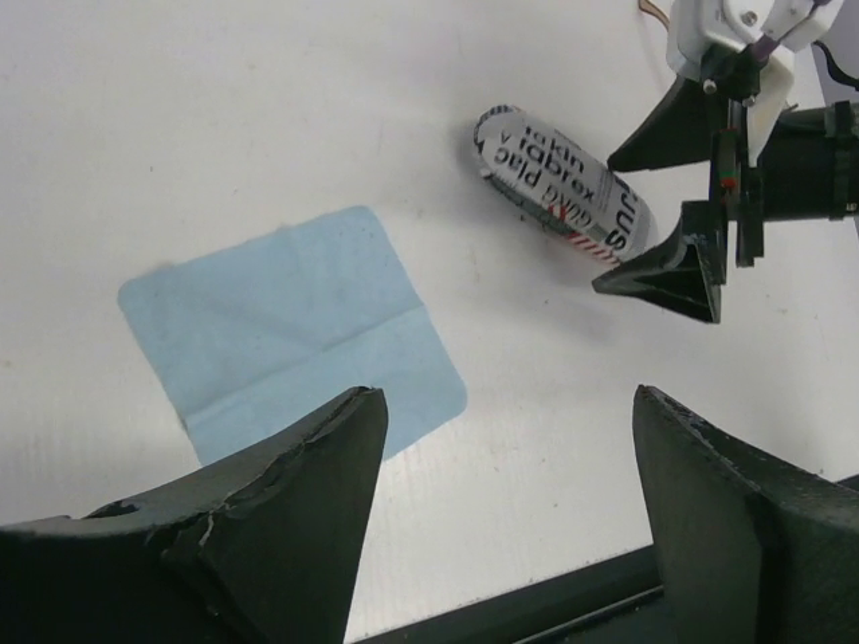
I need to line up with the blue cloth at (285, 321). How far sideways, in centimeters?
That's 11.6 cm to the left.
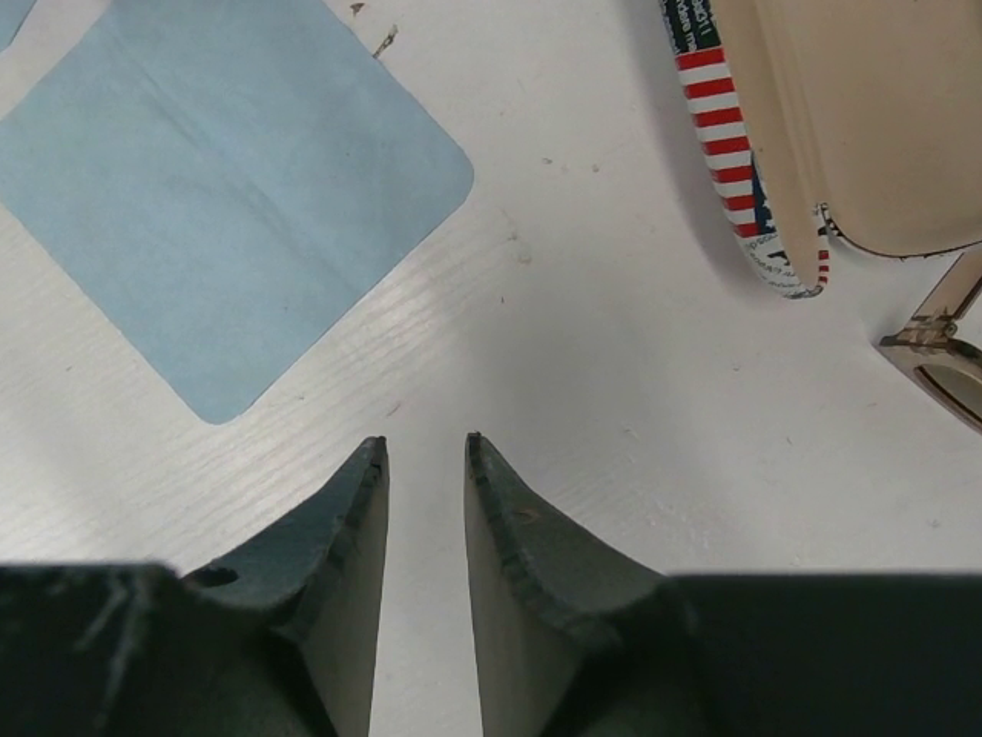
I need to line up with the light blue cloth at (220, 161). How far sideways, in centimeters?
That's 7.5 cm to the left.
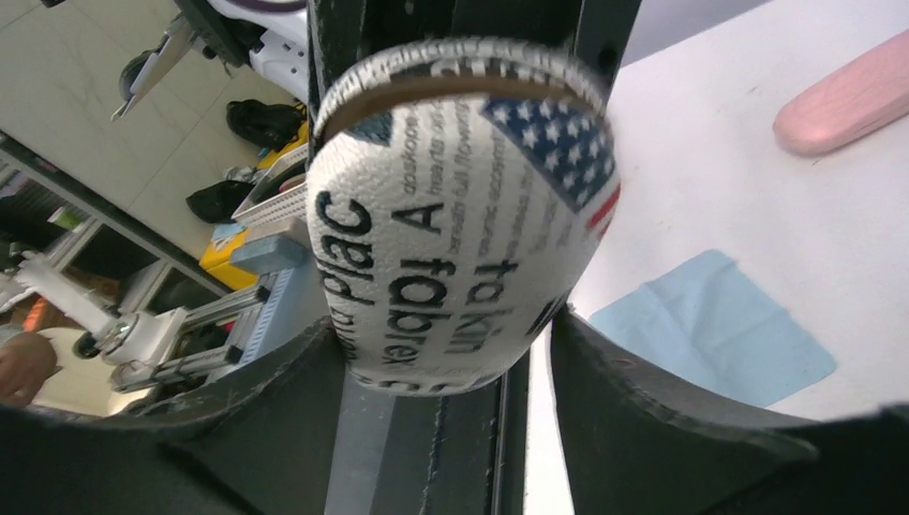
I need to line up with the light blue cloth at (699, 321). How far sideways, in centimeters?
That's 20.3 cm to the right.
